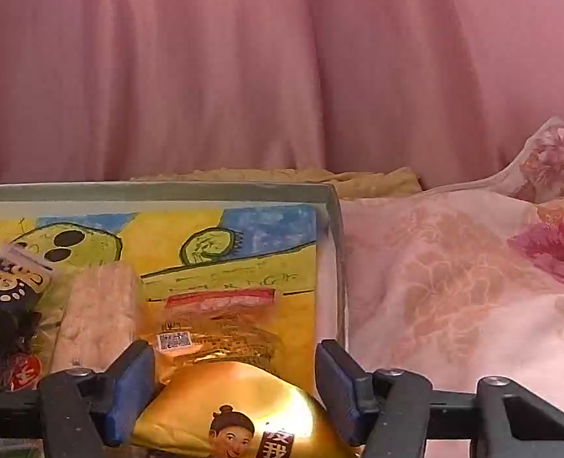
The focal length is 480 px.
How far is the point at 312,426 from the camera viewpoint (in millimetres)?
113

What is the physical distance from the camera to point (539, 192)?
31.8cm

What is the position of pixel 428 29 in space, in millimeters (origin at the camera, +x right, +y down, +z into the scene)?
(152, -201, 448)

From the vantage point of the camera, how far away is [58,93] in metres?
0.491

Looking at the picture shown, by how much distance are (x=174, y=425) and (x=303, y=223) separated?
0.225m

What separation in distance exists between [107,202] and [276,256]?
14.3 cm

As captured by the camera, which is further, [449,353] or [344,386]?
[449,353]

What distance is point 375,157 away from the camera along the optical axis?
0.518 m

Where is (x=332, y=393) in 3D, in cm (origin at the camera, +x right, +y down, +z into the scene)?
(1.3, 3.9, 11.2)

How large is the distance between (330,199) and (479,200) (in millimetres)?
101

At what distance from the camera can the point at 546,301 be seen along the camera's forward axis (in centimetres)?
22.5

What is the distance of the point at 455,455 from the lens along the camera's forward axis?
6.42 inches

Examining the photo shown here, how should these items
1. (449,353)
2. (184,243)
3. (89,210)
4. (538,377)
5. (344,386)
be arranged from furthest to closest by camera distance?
(89,210), (184,243), (449,353), (538,377), (344,386)

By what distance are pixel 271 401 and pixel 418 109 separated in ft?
1.421

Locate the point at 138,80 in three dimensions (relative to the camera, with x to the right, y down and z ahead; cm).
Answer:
(-14.9, -15.7, 48.0)

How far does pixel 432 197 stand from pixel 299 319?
0.438 feet

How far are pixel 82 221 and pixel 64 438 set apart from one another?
0.309 m

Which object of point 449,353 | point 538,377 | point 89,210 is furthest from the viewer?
point 89,210

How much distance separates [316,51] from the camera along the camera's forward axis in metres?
0.466

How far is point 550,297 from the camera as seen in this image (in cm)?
23.0

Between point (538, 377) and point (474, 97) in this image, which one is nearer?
point (538, 377)

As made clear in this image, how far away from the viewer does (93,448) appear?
6.4cm

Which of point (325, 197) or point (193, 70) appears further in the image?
point (193, 70)
